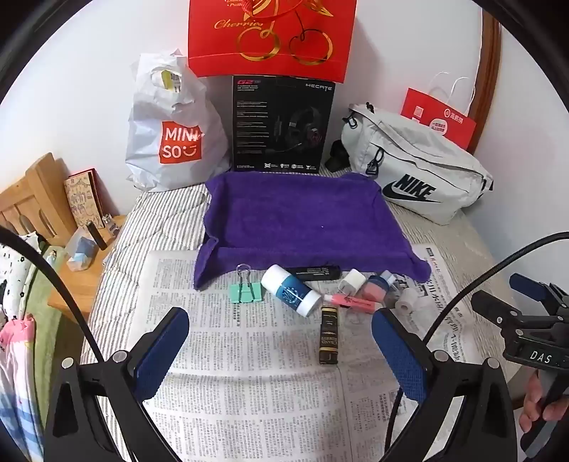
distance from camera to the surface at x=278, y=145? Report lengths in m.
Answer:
Roughly 0.451 m.
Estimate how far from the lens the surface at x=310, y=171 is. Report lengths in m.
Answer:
Approximately 0.513 m.
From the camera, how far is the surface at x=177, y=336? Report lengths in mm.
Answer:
The surface at x=177, y=336 sits about 89 mm away.
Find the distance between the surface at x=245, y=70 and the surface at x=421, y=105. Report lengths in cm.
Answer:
I'd say 43.3 cm.
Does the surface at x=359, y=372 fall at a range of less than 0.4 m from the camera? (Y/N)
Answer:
Y
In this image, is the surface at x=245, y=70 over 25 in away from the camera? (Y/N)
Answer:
N
